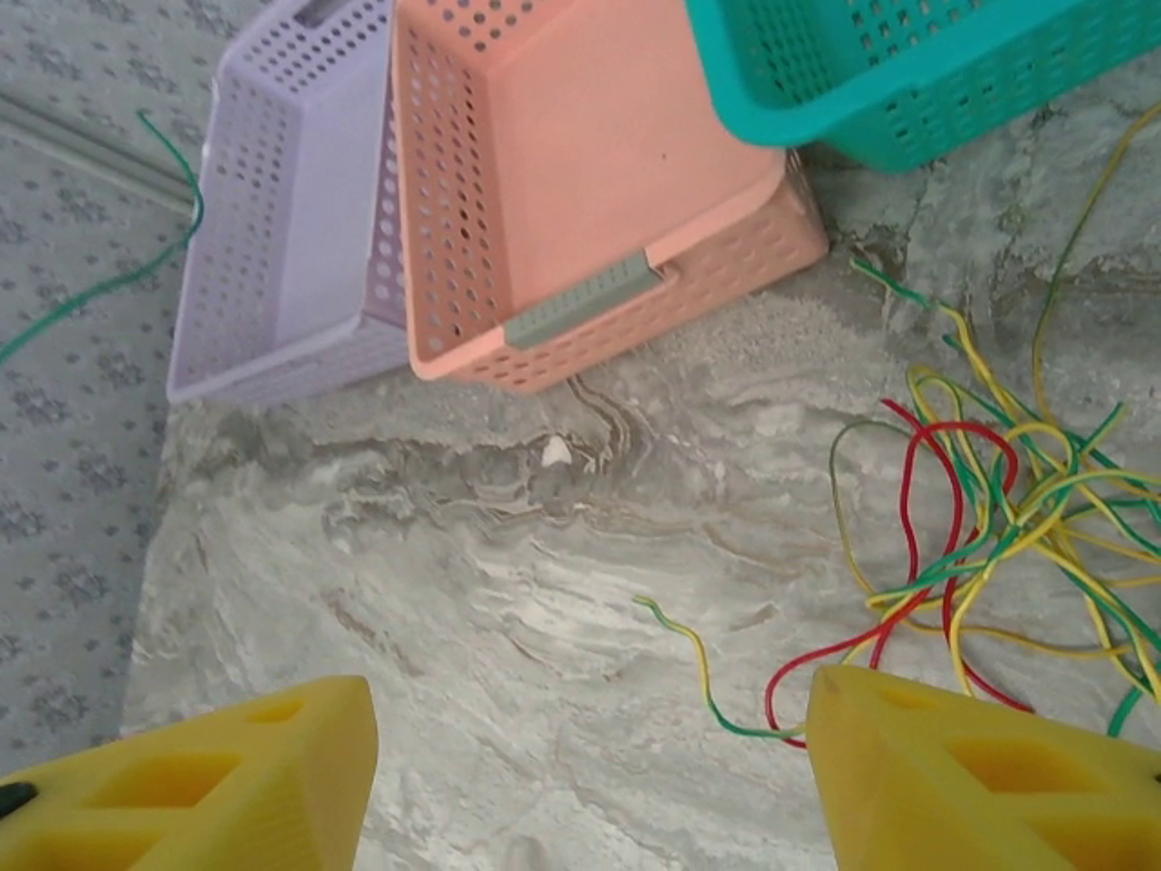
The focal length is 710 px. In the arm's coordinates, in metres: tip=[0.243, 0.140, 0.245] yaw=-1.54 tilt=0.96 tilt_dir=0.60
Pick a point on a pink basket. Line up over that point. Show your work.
Pink basket: pixel (586, 209)
Going straight down, the gripper lands at: (954, 677)
Offset right in the picture ≈ -0.159 m
Offset up in the picture ≈ 0.272 m
Picture right, in the arm's axes = (cos(yaw), sin(yaw)) = (cos(-1.54), sin(-1.54)) = (0.031, -1.000)
Picture up, in the arm's axes = (-sin(yaw), cos(yaw)) = (1.000, 0.031)
Move = offset right × picture right + offset up × picture up = -0.159 × (0.031, -1.000) + 0.272 × (1.000, 0.031) = (0.267, 0.167) m
Goal = tip + move = (0.243, 0.140) + (0.267, 0.167) = (0.510, 0.307) m
Distance to move = √(0.267² + 0.167²) = 0.315 m
Lined up before moving (within 0.02 m)? 0.315 ≥ 0.02, so no
